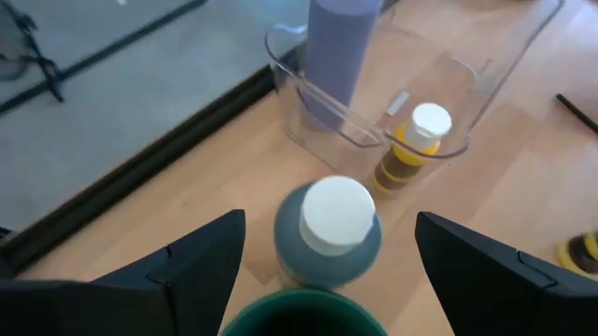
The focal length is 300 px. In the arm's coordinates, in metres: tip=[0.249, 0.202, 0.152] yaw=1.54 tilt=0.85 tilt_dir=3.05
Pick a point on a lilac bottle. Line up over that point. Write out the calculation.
Lilac bottle: pixel (341, 56)
Where the gripper would land: (329, 223)
Gap right in the image ≈ 0.024 m
Gap up in the image ≈ 0.151 m
Image right, in the arm's axes = (cos(yaw), sin(yaw)) = (cos(1.54), sin(1.54)) = (0.031, 1.000)
Image up, in the arm's axes = (-sin(yaw), cos(yaw)) = (-1.000, 0.031)
Move = gap right * image right + gap up * image up = 0.024 * (0.031, 1.000) + 0.151 * (-1.000, 0.031) = (-0.150, 0.029) m
Target = tip + move = (0.249, 0.202) + (-0.150, 0.029) = (0.099, 0.231) m
Distance to move = sqrt((-0.150)^2 + 0.029^2) = 0.153 m
Lined up to begin with (within 0.02 m)? 0.153 >= 0.02, so no
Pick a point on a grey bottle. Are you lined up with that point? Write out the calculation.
Grey bottle: pixel (326, 232)
Where the gripper would land: (329, 223)
Gap right in the image ≈ -0.001 m
Gap up in the image ≈ -0.003 m
Image right, in the arm's axes = (cos(yaw), sin(yaw)) = (cos(1.54), sin(1.54)) = (0.031, 1.000)
Image up, in the arm's axes = (-sin(yaw), cos(yaw)) = (-1.000, 0.031)
Move = gap right * image right + gap up * image up = -0.001 * (0.031, 1.000) + (-0.003) * (-1.000, 0.031) = (0.003, -0.001) m
Target = tip + move = (0.249, 0.202) + (0.003, -0.001) = (0.252, 0.201) m
Distance to move = sqrt(0.003^2 + (-0.001)^2) = 0.003 m
Lined up (within 0.02 m)? 0.003 < 0.02, so yes
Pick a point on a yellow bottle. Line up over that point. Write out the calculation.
Yellow bottle: pixel (417, 140)
Where the gripper would land: (329, 223)
Gap right in the image ≈ 0.076 m
Gap up in the image ≈ 0.085 m
Image right, in the arm's axes = (cos(yaw), sin(yaw)) = (cos(1.54), sin(1.54)) = (0.031, 1.000)
Image up, in the arm's axes = (-sin(yaw), cos(yaw)) = (-1.000, 0.031)
Move = gap right * image right + gap up * image up = 0.076 * (0.031, 1.000) + 0.085 * (-1.000, 0.031) = (-0.083, 0.079) m
Target = tip + move = (0.249, 0.202) + (-0.083, 0.079) = (0.166, 0.281) m
Distance to move = sqrt((-0.083)^2 + 0.079^2) = 0.115 m
Lined up to begin with (within 0.02 m)? 0.115 >= 0.02, so no
